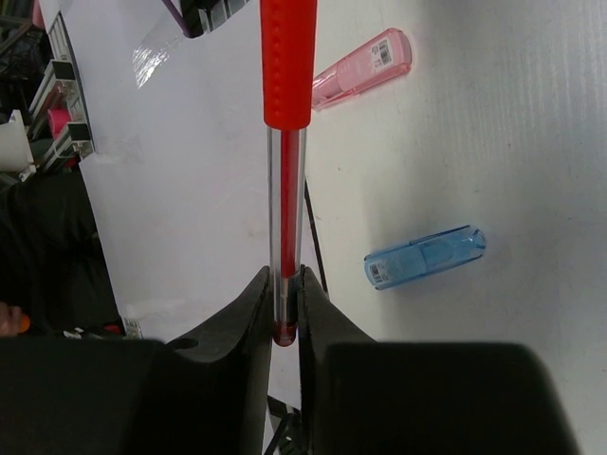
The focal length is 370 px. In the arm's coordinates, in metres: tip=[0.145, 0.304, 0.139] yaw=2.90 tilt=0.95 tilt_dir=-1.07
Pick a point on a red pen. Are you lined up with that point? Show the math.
Red pen: at (287, 19)
Where the gripper would land if it went straight down: (429, 226)
Error right in the picture ~ 0.044 m, ignoring height (the point only appears left of the landing spot because of the viewpoint)
Error up in the picture ~ 0.075 m
Picture right, in the arm's axes = (cos(yaw), sin(yaw)) = (cos(2.90), sin(2.90)) = (-0.971, 0.239)
Picture up, in the arm's axes = (-sin(yaw), cos(yaw)) = (-0.239, -0.971)
Move = error right * picture right + error up * picture up = 0.044 * (-0.971, 0.239) + 0.075 * (-0.239, -0.971) = (-0.061, -0.062) m
Target = tip + move = (0.145, 0.304) + (-0.061, -0.062) = (0.084, 0.242) m
Length of the move = sqrt((-0.061)**2 + (-0.062)**2) = 0.087 m
Lined up (within 0.02 m)? 0.087 >= 0.02, so no
